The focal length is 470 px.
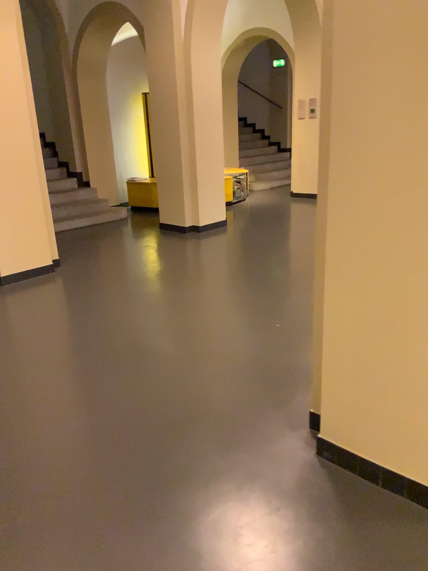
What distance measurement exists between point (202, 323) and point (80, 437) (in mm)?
1416

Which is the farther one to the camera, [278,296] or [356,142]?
[278,296]

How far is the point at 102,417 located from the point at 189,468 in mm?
607

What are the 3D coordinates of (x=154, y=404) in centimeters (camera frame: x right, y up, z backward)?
(-31, -66, -251)

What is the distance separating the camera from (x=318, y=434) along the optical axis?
6.71 ft

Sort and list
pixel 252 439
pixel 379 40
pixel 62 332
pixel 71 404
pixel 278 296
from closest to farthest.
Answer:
pixel 379 40
pixel 252 439
pixel 71 404
pixel 62 332
pixel 278 296

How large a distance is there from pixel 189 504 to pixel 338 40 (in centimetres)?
176

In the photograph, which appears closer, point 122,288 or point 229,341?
point 229,341

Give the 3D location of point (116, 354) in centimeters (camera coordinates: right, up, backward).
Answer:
(-63, -49, -306)

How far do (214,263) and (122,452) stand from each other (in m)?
2.90

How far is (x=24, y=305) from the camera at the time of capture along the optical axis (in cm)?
398

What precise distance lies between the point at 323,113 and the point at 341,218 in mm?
404

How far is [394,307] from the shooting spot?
164cm

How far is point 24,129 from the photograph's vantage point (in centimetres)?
440

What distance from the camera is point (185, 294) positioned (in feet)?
13.3

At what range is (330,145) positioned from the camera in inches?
69.4

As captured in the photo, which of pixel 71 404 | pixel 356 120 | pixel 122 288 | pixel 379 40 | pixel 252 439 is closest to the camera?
pixel 379 40

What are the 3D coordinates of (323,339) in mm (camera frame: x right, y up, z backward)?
(478, -259, -2047)

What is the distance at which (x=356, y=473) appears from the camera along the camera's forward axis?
1918mm

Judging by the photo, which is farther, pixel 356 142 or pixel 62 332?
pixel 62 332

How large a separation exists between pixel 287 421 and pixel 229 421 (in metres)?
0.28

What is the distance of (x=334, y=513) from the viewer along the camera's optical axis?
1.75 m

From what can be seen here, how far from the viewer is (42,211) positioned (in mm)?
4723
